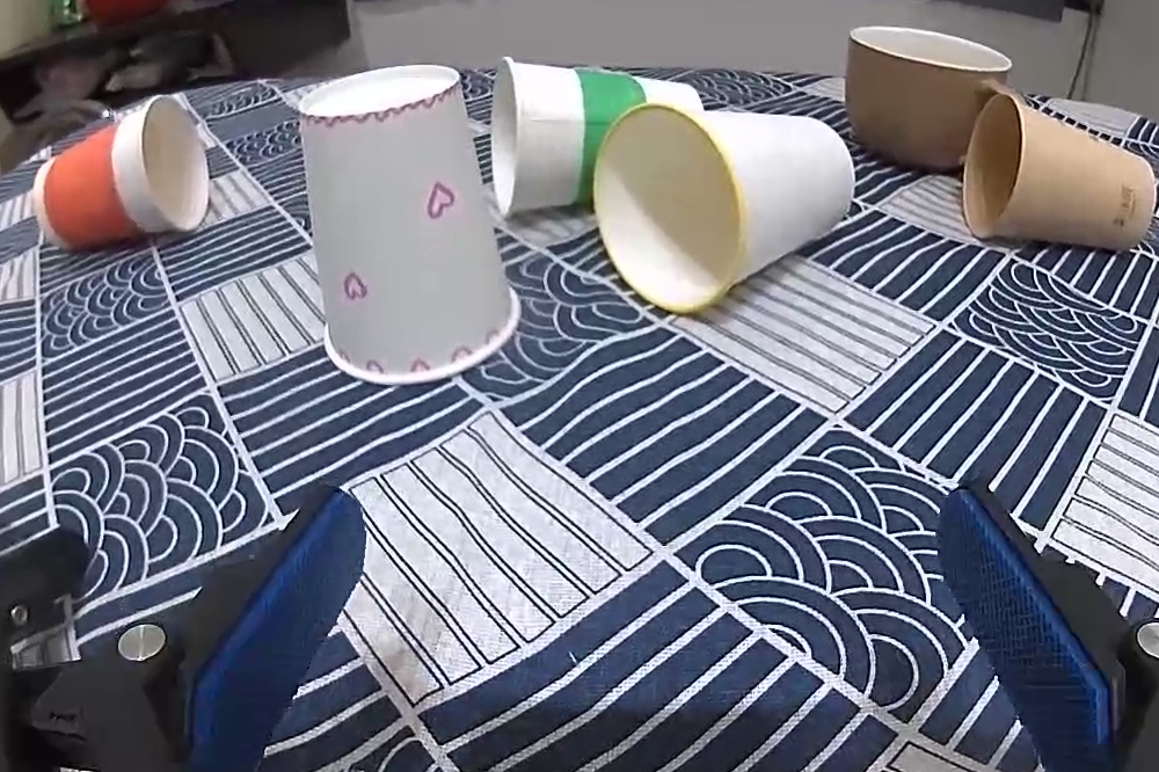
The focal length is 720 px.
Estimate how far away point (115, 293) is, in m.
0.278
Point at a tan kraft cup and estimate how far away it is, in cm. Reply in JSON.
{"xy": [1039, 176], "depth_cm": 27.8}
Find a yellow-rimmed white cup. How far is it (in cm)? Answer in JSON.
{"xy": [711, 197], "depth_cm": 25.2}
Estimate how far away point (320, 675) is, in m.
0.137
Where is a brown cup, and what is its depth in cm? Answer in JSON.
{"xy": [917, 87], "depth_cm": 35.4}
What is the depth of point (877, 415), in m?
0.216
